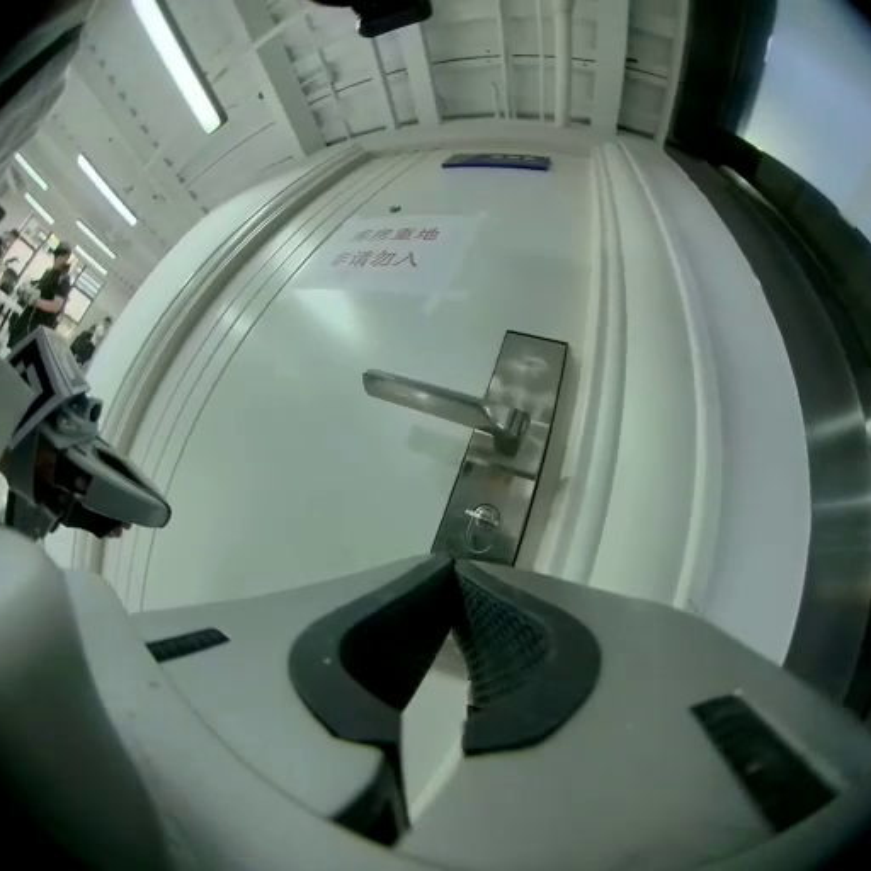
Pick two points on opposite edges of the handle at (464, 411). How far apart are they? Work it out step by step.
True size ≈ 12.5 cm
Edges: (372, 371), (521, 436)
Size in the image = sqrt((521 - 372)^2 + (436 - 371)^2) = 163 px
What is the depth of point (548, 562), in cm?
17.8
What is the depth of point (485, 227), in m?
0.382
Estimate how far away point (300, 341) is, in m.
0.328
